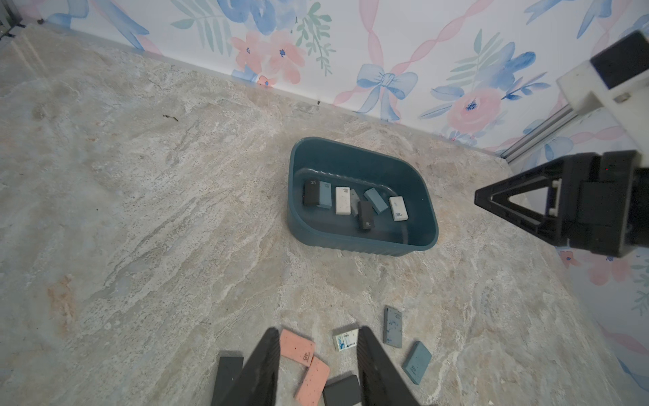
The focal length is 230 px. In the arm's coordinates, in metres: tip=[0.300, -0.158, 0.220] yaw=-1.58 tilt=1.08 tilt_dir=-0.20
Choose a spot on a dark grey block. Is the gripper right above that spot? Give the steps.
Dark grey block: at (393, 319)
Going straight down, the gripper lands at: (259, 354)
Error right in the image: about 0.180 m
Error up in the image: about 0.041 m
Image right, in the arm's axes = (cos(yaw), sin(yaw)) = (cos(-1.58), sin(-1.58)) = (-0.009, -1.000)
Image up, in the arm's axes = (-sin(yaw), cos(yaw)) = (1.000, -0.009)
Move = error right * image right + error up * image up = 0.180 * (-0.009, -1.000) + 0.041 * (1.000, -0.009) = (0.039, -0.180) m
Target = tip + move = (0.300, -0.158) + (0.039, -0.180) = (0.339, -0.338) m
Distance to move = sqrt(0.039^2 + (-0.180)^2) = 0.184 m
Lined up (within 0.02 m)? 0.184 >= 0.02, so no
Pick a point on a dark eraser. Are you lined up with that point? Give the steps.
Dark eraser: at (312, 185)
Going straight down, the gripper lands at: (259, 354)
Error right in the image: about 0.052 m
Error up in the image: about 0.224 m
Image right, in the arm's axes = (cos(yaw), sin(yaw)) = (cos(-1.58), sin(-1.58)) = (-0.009, -1.000)
Image up, in the arm's axes = (-sin(yaw), cos(yaw)) = (1.000, -0.009)
Move = error right * image right + error up * image up = 0.052 * (-0.009, -1.000) + 0.224 * (1.000, -0.009) = (0.224, -0.054) m
Target = tip + move = (0.300, -0.158) + (0.224, -0.054) = (0.524, -0.212) m
Distance to move = sqrt(0.224^2 + (-0.054)^2) = 0.230 m
Lined up (within 0.02 m)? 0.230 >= 0.02, so no
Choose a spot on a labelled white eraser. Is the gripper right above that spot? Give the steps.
Labelled white eraser: at (400, 215)
Going straight down, the gripper lands at: (259, 354)
Error right in the image: about 0.222 m
Error up in the image: about 0.206 m
Image right, in the arm's axes = (cos(yaw), sin(yaw)) = (cos(-1.58), sin(-1.58)) = (-0.009, -1.000)
Image up, in the arm's axes = (-sin(yaw), cos(yaw)) = (1.000, -0.009)
Move = error right * image right + error up * image up = 0.222 * (-0.009, -1.000) + 0.206 * (1.000, -0.009) = (0.204, -0.224) m
Target = tip + move = (0.300, -0.158) + (0.204, -0.224) = (0.504, -0.382) m
Distance to move = sqrt(0.204^2 + (-0.224)^2) = 0.303 m
Lined up (within 0.02 m)? 0.303 >= 0.02, so no
